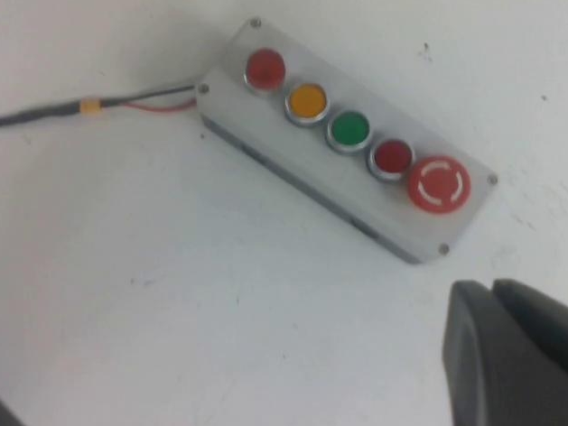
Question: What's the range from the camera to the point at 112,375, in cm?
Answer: 39.4 centimetres

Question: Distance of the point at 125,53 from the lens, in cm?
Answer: 43.5 centimetres

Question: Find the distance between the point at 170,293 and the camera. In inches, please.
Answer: 16.0 inches

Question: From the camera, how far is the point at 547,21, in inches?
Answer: 18.0 inches

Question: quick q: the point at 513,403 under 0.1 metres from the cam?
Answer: Yes

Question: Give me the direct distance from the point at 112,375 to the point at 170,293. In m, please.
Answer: 0.070 metres

